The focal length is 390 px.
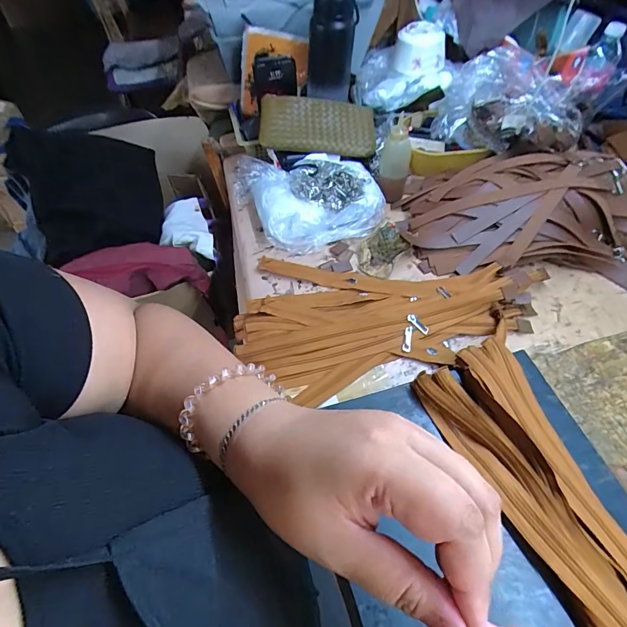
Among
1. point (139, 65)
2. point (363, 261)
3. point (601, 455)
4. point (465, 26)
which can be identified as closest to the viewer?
point (601, 455)

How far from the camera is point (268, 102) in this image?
2.260ft

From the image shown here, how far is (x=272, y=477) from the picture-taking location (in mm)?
185

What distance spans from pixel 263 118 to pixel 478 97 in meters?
0.378

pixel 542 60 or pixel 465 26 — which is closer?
pixel 542 60

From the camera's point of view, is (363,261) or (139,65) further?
(139,65)

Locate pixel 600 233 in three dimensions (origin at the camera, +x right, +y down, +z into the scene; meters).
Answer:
(0.438, -0.122, 0.593)

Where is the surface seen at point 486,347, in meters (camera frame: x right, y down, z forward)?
(0.211, 0.042, 0.476)

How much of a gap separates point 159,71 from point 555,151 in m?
1.181

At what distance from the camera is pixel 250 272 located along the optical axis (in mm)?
612

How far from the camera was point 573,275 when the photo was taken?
59.0 cm

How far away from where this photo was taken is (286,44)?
0.703 meters

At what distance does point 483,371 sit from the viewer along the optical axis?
0.446m

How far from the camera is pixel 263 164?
65.3 centimetres

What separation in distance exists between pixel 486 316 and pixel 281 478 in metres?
0.447

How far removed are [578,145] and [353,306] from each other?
561mm

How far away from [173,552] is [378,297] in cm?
43.3

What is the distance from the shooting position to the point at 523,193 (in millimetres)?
588

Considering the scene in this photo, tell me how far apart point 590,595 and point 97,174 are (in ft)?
3.386

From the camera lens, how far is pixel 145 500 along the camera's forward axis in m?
0.195

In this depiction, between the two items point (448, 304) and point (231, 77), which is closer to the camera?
point (448, 304)

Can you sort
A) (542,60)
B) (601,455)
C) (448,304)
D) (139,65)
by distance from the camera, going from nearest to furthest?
(601,455) → (448,304) → (542,60) → (139,65)

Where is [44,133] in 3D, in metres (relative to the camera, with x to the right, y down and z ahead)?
(-0.576, -0.385, 0.831)
